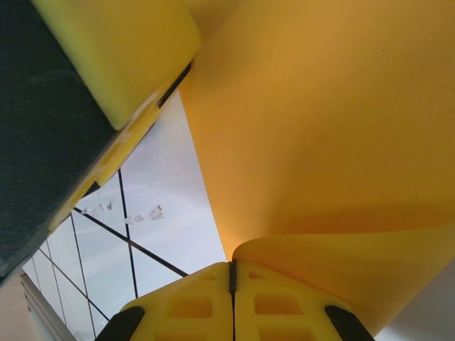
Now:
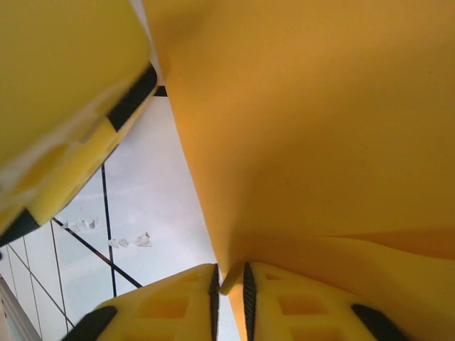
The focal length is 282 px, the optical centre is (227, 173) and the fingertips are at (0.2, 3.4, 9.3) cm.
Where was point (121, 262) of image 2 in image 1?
[137, 237]
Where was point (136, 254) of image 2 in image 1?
[150, 228]
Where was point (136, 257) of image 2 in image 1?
[151, 231]
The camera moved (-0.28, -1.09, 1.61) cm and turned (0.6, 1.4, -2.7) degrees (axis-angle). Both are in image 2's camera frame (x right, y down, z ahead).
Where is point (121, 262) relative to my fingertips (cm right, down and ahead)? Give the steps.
In image 1: (137, 237)
Lens distortion: small
Without the rotation = (137, 237) rotated by (-0.6, -1.4, 2.7) degrees = (126, 236)
Disparity in y = 236 - 262 = -26 px
Pixels from centre = 236 - 173 = 63 px
Depth = (focal length * move down - pixels from centre * move ahead) / disparity = (282 * (-1.09) - 63 * 1.61) / (-26) = (-307.38 - 101.43) / (-26) = -408.81 / (-26) = 15.7 cm
Right of the camera = (x - centre x) * depth / focal length = (121 - 227) * 15.7 / 282 = -5.9 cm
Down from the camera = (y - centre y) * depth / focal length = (262 - 173) * 15.7 / 282 = 5.0 cm
Offset = (right, down, depth) - fingertips = (-5.9, 5.0, 15.7) - (0.2, 3.4, 9.3) = (-6.1, 1.6, 6.4) cm
If I closed now, would that point be between the fingertips? no
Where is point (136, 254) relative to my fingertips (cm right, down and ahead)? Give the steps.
In image 1: (150, 228)
Lens distortion: small
Without the rotation = (150, 228) rotated by (-0.6, -1.4, 2.7) degrees = (140, 228)
Disparity in y = 228 - 254 = -26 px
Pixels from centre = 228 - 173 = 55 px
Depth = (focal length * move down - pixels from centre * move ahead) / disparity = (282 * (-1.09) - 55 * 1.61) / (-26) = (-307.38 - 88.55) / (-26) = -395.93 / (-26) = 15.2 cm
Right of the camera = (x - centre x) * depth / focal length = (136 - 227) * 15.2 / 282 = -4.9 cm
Down from the camera = (y - centre y) * depth / focal length = (254 - 173) * 15.2 / 282 = 4.4 cm
Offset = (right, down, depth) - fingertips = (-4.9, 4.4, 15.2) - (0.2, 3.4, 9.3) = (-5.1, 1.0, 5.9) cm
If I closed now, would that point be between the fingertips? no
